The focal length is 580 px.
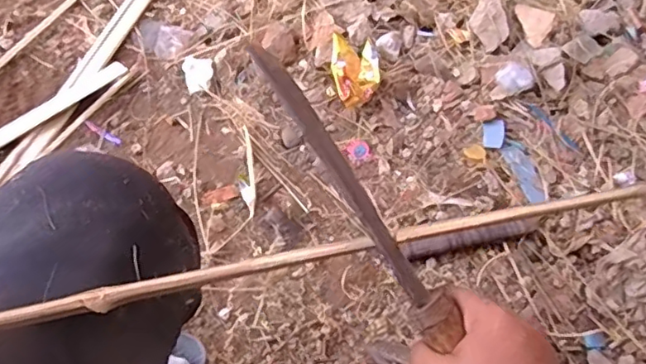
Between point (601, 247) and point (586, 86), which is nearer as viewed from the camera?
point (601, 247)

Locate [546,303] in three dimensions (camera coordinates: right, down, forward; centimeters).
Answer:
(33.4, 18.2, 88.2)

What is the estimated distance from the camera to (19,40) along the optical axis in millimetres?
1000

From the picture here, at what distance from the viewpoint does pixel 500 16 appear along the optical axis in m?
1.08

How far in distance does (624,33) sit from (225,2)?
2.485 ft

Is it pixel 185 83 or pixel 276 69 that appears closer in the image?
pixel 276 69

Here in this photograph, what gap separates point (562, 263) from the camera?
0.91 metres

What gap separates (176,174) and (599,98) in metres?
0.73

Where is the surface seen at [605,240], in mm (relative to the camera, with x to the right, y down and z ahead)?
(437, 90, 912)

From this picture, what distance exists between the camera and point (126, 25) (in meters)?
1.03

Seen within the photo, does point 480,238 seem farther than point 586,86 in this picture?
No

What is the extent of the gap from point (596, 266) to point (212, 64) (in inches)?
27.63

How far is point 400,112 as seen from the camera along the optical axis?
1.01m

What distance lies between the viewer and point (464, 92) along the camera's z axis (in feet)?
3.40

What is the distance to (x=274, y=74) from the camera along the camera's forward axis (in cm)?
41.2

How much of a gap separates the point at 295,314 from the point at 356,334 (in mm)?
90

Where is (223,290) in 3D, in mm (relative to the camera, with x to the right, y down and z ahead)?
(-141, 154, 815)

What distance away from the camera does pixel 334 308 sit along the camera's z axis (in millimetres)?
830

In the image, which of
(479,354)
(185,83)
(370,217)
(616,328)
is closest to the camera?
(479,354)

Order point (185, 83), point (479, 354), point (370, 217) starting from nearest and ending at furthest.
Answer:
point (479, 354) < point (370, 217) < point (185, 83)

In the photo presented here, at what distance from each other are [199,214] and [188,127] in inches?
6.61

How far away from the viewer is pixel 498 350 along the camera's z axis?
361 mm

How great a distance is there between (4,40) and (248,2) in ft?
1.45
